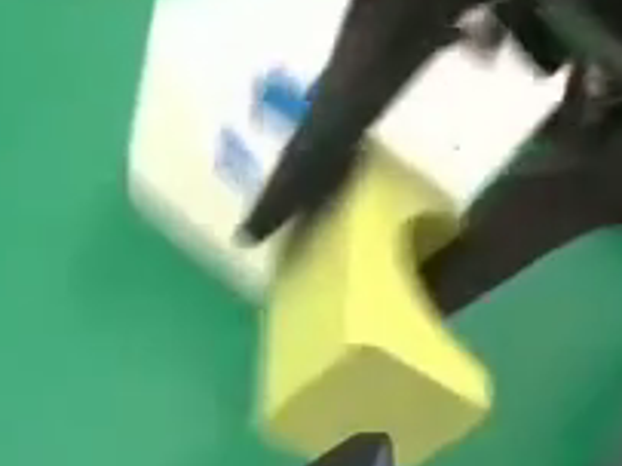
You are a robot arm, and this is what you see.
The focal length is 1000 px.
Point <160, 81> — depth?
Approximately 416 mm.
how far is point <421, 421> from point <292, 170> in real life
Just about 55 mm.
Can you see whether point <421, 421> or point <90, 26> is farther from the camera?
It's point <90, 26>.
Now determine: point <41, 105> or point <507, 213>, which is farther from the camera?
Point <41, 105> is deeper.
